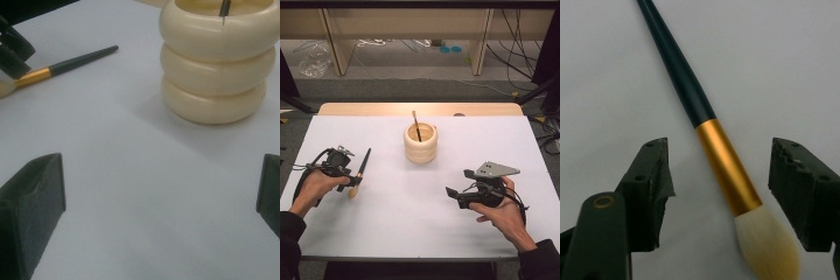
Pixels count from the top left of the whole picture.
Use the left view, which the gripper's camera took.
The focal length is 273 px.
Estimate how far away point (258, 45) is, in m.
0.204
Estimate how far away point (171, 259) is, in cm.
17.8
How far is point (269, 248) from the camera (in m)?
0.177
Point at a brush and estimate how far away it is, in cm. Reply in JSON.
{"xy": [49, 70], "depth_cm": 34.7}
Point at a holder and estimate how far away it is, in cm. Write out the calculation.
Pixel: (215, 61)
Opposite edges: (160, 61), (274, 61)
Size in pixels = 274 - 160 = 114 px
True size: about 9.6 cm
Depth = focal length * true size / size in pixels = 273 * 9.6 / 114 = 23.0 cm
